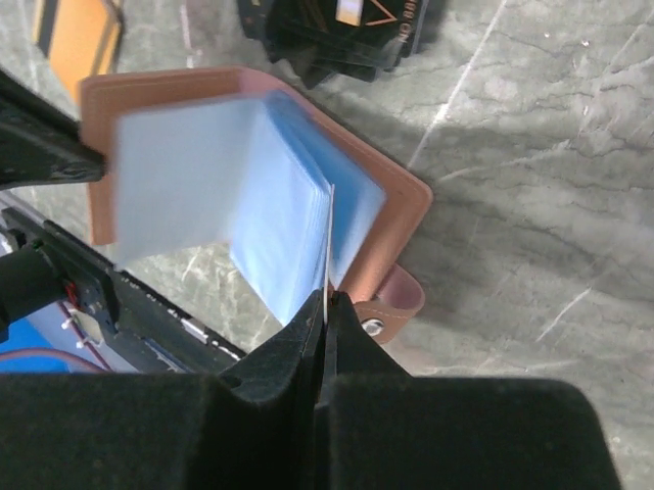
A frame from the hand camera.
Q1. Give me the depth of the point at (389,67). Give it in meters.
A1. About 0.146 m.

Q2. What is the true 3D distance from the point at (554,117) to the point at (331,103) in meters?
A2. About 0.084 m.

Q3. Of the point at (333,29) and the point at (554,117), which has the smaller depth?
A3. The point at (554,117).

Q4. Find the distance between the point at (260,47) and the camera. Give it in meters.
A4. About 0.189 m.

